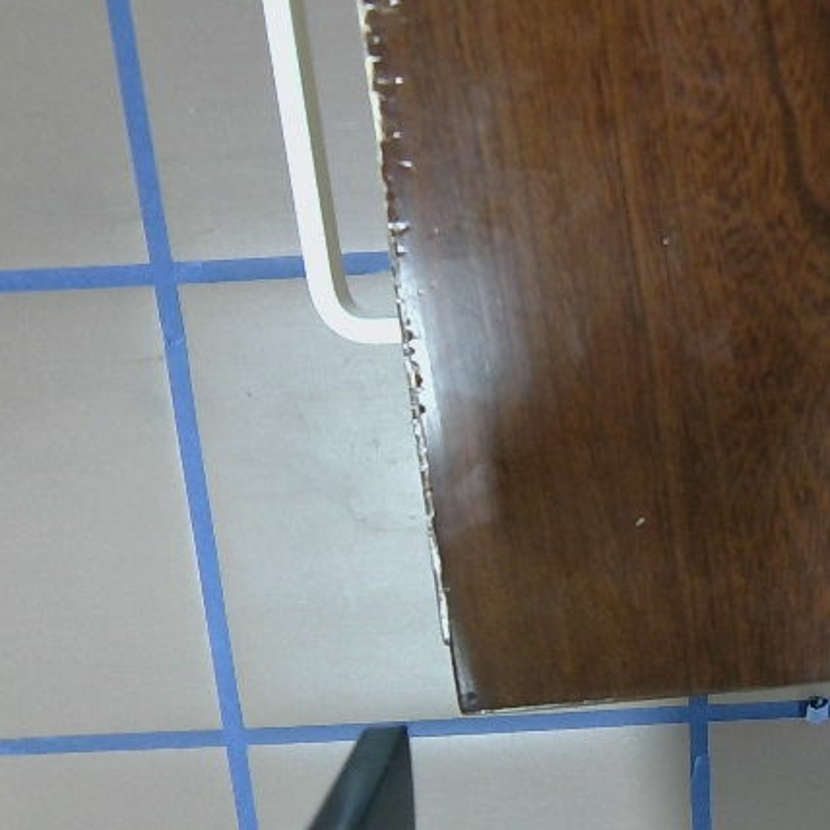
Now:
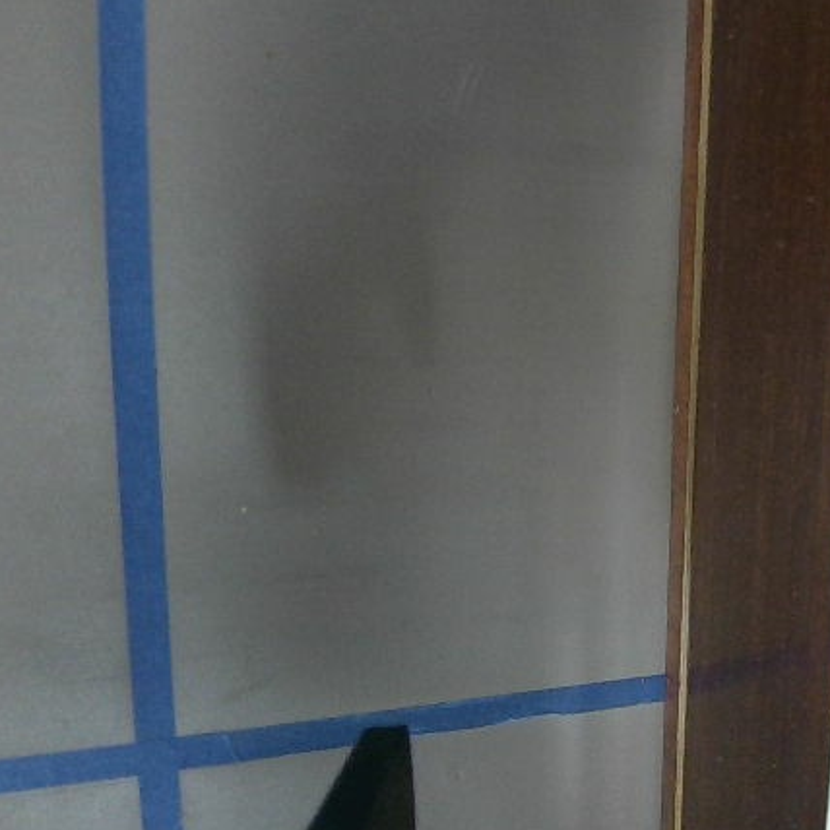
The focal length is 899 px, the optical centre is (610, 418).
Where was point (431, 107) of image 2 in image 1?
out of view
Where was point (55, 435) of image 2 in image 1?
[85, 65]
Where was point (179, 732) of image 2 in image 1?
[172, 258]
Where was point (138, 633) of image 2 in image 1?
[142, 191]
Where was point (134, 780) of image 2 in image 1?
[151, 288]
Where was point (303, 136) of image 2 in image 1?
out of view
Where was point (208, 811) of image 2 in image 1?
[195, 314]
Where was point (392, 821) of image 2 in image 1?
on the gripper
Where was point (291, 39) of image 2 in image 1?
out of view
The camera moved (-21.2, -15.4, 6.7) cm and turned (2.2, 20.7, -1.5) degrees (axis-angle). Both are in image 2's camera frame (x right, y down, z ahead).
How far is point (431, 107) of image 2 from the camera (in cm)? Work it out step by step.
In image 1: out of view, so can't triangulate
Estimated depth ≈ 24.3 cm
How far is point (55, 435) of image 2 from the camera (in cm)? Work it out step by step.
In image 1: (85, 65)
Lens distortion: small
Corrected for the turn = (85, 65) rotated by (-2.2, -20.7, 1.5) degrees = (-467, -38)
Disparity in x = -467 − 55 = -522 px
Pixels from centre = -467 − 610 = -1077 px
Depth = (focal length × move right − pixels from centre × move ahead) / disparity = (899 × (-21.2) − (-1077) × 6.7) / (-522) = (-19058.8 − (-7215.9)) / (-522) = -11842.9 / (-522) = 22.7 cm
